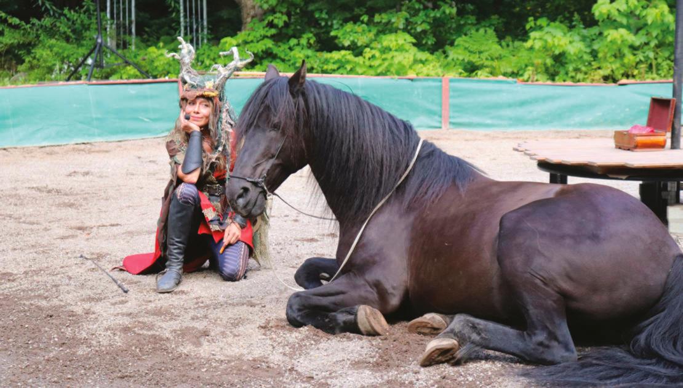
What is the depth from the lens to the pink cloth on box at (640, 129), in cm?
488.3
